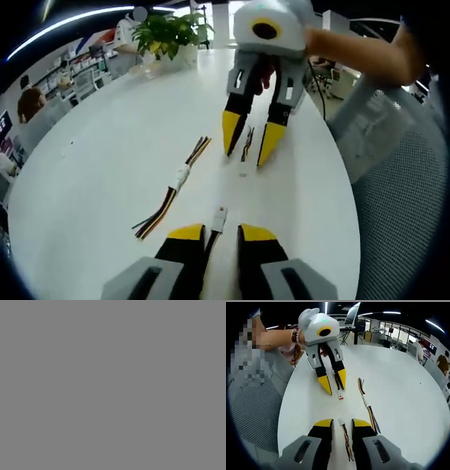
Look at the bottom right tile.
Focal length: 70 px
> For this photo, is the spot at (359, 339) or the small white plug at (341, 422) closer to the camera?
small white plug at (341, 422)
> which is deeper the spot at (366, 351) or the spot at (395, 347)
spot at (395, 347)
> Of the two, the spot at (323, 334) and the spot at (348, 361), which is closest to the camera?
spot at (323, 334)
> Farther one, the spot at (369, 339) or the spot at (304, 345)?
spot at (369, 339)
